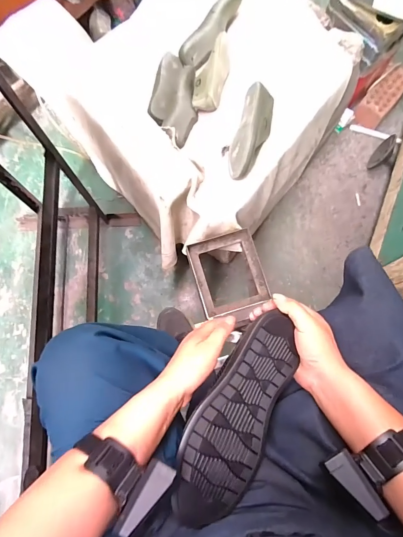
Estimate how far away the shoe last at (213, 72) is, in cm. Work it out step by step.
Endpoints: (224, 32), (199, 111)
Real size ≈ 25.1 cm
Size in pixels = √((224 − 199)² + (111 − 32)²) = 83 px
Focal length ≈ 320 px
Depth = focal length × real size / size in pixels = 320 × 25.1 / 83 = 96.8 cm
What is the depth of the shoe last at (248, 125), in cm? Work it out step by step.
Endpoints: (266, 88), (236, 180)
Real size ≈ 25.7 cm
Size in pixels = √((266 − 236)² + (180 − 88)²) = 97 px
Depth = focal length × real size / size in pixels = 320 × 25.7 / 97 = 84.8 cm
